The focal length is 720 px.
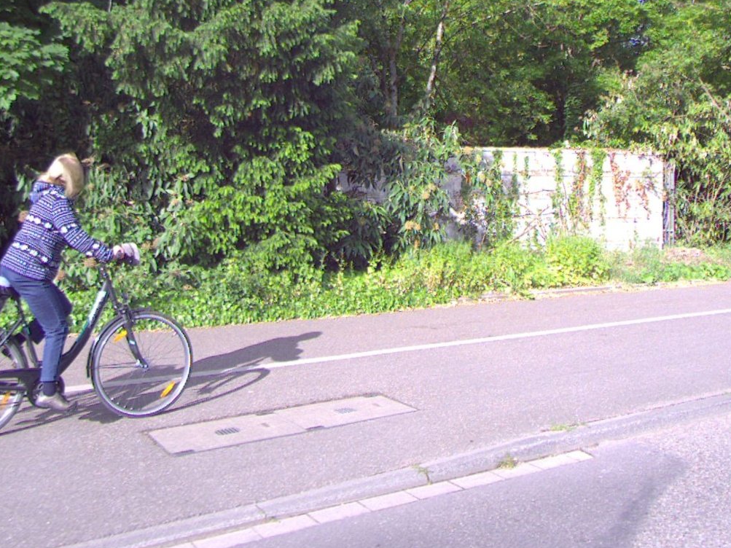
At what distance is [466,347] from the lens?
7.20 meters

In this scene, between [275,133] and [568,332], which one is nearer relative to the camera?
[568,332]

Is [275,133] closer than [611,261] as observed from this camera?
Yes

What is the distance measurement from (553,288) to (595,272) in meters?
1.32

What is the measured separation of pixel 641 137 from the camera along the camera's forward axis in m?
18.9

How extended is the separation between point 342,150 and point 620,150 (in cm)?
1117

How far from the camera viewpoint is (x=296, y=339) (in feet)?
23.5

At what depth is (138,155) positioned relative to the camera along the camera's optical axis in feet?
28.2

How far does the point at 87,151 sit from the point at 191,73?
244 centimetres

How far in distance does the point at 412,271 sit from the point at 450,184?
7881 mm

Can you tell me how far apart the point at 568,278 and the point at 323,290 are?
4503 mm

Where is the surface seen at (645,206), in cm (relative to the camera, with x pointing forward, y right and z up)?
(1976, 739, 175)

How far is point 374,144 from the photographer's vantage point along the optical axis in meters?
10.9

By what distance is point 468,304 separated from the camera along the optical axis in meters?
9.71

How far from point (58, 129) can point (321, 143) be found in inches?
144

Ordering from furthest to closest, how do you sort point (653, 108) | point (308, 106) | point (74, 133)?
point (653, 108) → point (74, 133) → point (308, 106)

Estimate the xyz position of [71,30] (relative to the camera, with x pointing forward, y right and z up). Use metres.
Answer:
(6.64, -2.87, 2.28)

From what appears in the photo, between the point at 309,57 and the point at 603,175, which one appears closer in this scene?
the point at 309,57

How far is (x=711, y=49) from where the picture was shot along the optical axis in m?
19.7

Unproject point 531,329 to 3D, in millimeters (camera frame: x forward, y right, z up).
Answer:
(7940, 1759, -566)

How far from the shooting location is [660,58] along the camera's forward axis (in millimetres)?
20794

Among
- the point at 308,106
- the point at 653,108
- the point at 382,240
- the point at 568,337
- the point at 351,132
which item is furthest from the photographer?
the point at 653,108

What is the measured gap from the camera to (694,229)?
65.7 ft
